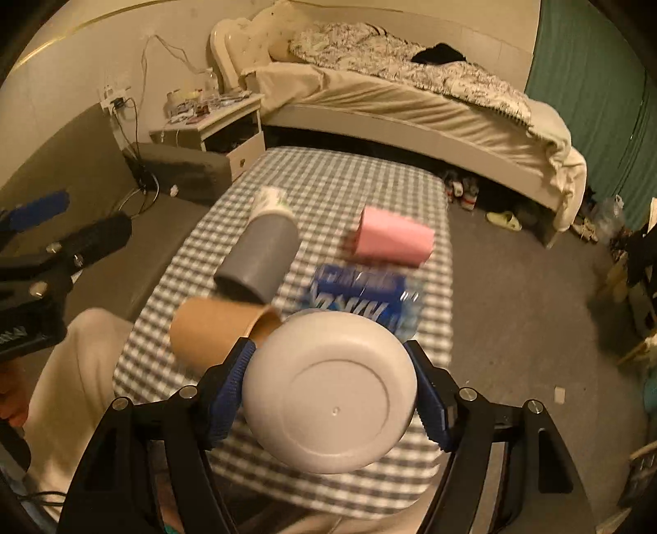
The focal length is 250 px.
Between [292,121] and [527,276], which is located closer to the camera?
[527,276]

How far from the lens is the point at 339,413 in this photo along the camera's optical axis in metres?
0.079

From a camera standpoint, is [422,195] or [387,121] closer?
[422,195]

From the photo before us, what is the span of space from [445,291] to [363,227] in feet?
0.455

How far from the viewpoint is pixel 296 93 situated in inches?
41.98

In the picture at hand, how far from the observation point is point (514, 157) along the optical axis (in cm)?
87.3

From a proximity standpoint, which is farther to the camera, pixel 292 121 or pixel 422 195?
pixel 292 121

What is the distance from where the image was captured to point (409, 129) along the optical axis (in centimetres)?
101.4

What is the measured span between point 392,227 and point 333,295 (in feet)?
0.404

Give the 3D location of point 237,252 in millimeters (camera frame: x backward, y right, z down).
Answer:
(-258, -96, -24)

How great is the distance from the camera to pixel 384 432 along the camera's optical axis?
7.9 centimetres

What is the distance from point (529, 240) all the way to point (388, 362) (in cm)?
157.9

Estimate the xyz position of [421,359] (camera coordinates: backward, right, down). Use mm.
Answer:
(-94, 38, 34)

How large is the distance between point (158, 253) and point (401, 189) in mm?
648

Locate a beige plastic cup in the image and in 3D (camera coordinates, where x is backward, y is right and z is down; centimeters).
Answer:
[329,394], at (-8.0, 0.0, 4.1)

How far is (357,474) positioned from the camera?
0.188 meters

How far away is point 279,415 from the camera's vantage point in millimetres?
77

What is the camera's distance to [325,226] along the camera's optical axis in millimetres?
376

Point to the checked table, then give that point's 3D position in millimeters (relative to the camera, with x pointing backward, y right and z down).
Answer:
(349, 177), at (-455, 40, -186)
